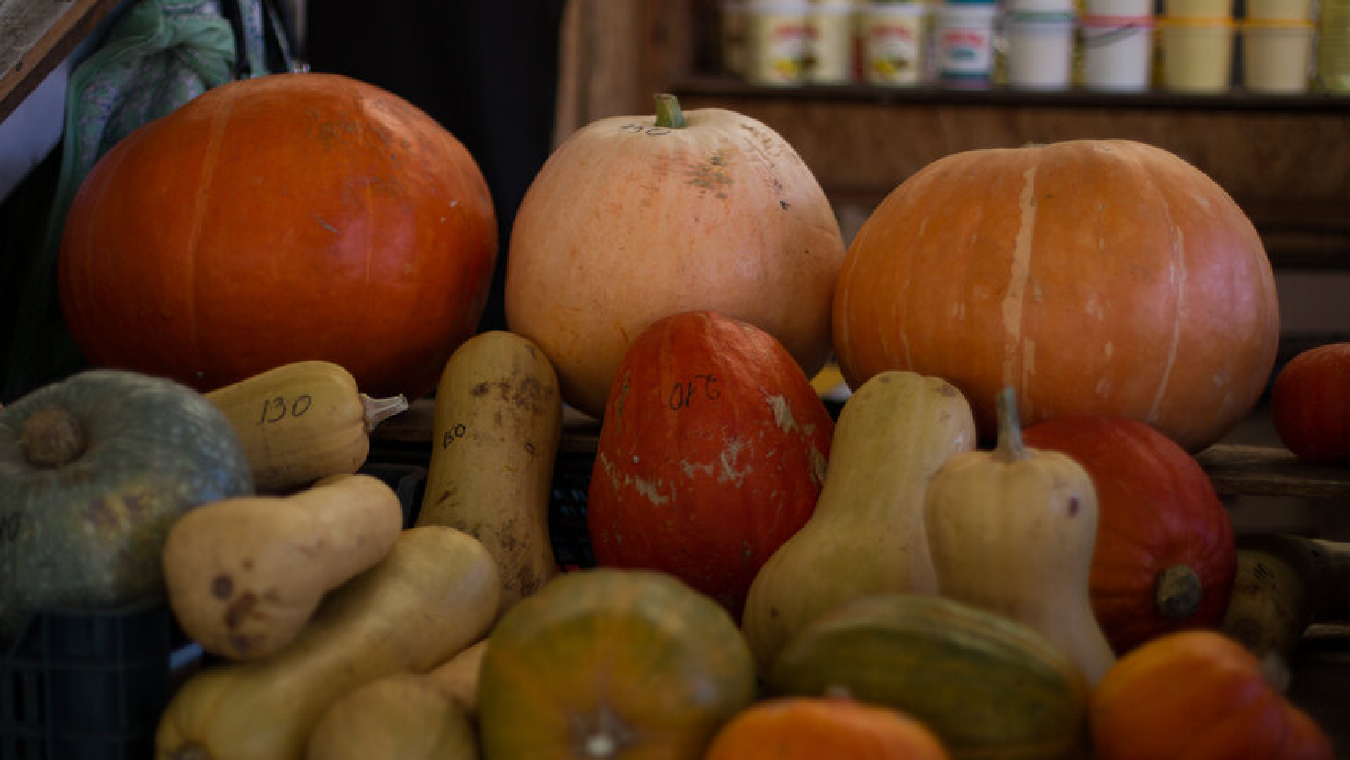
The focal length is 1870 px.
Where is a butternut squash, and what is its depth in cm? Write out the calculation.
Location: (864, 509)
Endpoints: (763, 666), (942, 380)
Size in pixels = √((942 − 763)² + (666 − 380)²) = 337 px
Actual size ≈ 23.4 cm
Distance from the camera = focal length × actual size ÷ size in pixels = 1870 × 23.4 ÷ 337 = 129.8 cm
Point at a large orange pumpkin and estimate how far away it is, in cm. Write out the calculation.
Location: (1066, 288)
Endpoints: (846, 263), (1277, 313)
Size in pixels = √((1277 − 846)² + (313 − 263)²) = 434 px
Actual size ≈ 33.8 cm
Distance from the camera = focal length × actual size ÷ size in pixels = 1870 × 33.8 ÷ 434 = 145.6 cm
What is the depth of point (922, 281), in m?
1.489
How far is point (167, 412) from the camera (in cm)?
122.0
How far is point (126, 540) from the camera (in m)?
1.173
